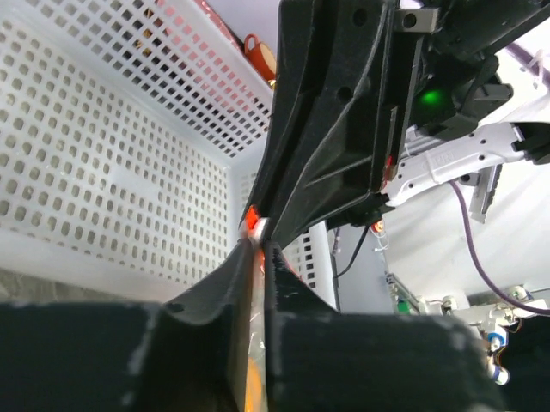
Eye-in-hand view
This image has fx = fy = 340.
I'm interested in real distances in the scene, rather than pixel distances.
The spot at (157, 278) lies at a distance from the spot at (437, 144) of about 469 millimetres.
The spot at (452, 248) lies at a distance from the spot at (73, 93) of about 1661 millimetres.
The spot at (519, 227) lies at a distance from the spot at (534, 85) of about 1386 millimetres.
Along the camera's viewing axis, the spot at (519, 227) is 1411 millimetres out.
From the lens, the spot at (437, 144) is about 500 millimetres away.
